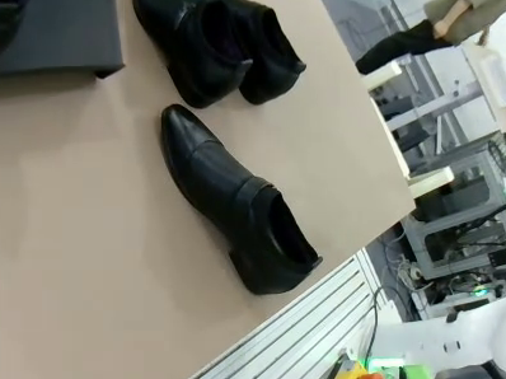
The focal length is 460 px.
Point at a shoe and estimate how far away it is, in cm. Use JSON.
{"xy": [272, 256], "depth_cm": 53.5}
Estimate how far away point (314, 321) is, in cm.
88.3
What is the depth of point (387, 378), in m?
0.92
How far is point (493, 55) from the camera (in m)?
2.42
